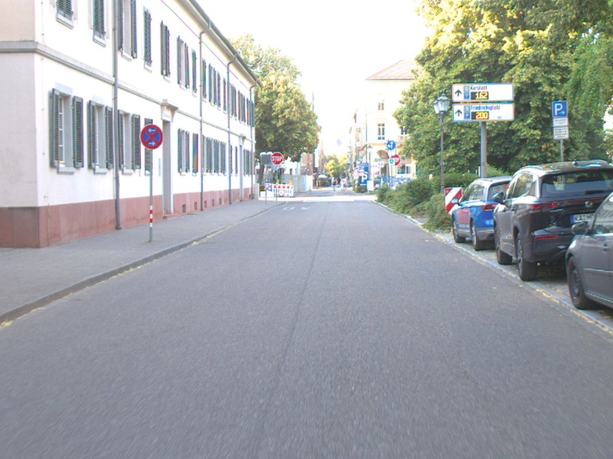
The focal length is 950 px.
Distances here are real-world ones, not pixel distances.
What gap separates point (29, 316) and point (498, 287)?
6.07 m

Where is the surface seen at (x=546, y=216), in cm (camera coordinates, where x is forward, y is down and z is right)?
(1311, -16, 336)

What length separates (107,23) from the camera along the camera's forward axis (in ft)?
85.2

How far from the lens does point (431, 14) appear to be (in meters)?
61.0

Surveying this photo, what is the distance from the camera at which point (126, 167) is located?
95.4 ft

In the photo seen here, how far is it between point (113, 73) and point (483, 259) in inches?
526

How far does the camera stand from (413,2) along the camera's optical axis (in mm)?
60820

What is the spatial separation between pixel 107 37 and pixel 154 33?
698 cm

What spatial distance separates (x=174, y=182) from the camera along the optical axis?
3632 centimetres

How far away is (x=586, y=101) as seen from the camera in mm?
30225

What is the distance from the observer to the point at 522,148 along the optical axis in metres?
56.9

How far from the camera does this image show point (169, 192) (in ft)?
119

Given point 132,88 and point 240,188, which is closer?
point 132,88

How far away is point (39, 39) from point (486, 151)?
40.5 metres

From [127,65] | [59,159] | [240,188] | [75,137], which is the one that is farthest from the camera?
[240,188]

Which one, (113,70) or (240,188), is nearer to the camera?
(113,70)

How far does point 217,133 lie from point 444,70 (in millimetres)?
17047

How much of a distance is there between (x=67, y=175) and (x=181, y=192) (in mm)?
15606

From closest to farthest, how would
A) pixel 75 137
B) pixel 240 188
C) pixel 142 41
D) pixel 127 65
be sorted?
pixel 75 137 < pixel 127 65 < pixel 142 41 < pixel 240 188

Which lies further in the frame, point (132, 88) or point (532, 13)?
point (132, 88)

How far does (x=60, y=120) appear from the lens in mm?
21569

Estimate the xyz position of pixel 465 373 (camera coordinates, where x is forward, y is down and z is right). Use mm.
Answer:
(7488, 1081, 1251)

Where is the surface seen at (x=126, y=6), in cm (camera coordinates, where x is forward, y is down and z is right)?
(2893, -648, -547)
